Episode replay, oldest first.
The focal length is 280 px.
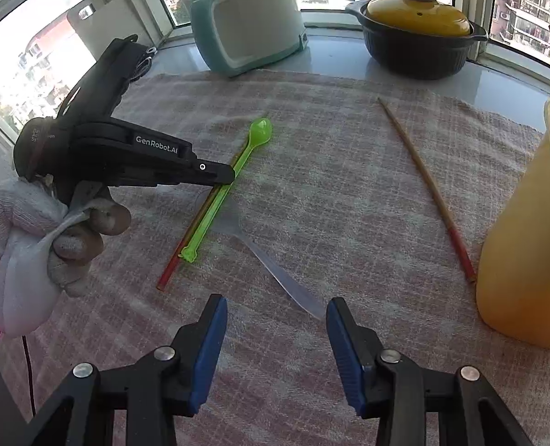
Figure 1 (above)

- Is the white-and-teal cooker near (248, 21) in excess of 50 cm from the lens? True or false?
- False.
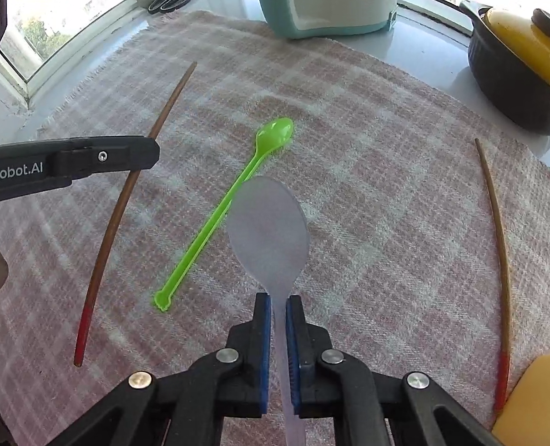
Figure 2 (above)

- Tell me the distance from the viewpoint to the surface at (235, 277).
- 17.7 cm.
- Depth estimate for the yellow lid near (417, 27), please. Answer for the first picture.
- 23.1 cm.
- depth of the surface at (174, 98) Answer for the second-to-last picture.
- 38.4 cm.
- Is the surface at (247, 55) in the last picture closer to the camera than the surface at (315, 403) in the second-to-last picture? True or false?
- False.
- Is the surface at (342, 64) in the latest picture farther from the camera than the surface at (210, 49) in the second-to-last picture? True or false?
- False.
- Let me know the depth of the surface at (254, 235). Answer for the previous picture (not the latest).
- 23.4 cm.
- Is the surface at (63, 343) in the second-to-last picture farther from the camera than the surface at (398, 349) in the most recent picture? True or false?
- True.
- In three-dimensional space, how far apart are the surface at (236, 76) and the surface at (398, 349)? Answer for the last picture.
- 27.0 cm.
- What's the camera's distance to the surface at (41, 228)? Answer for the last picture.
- 21.6 cm.
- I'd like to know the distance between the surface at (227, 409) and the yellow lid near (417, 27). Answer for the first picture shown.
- 41.6 cm.
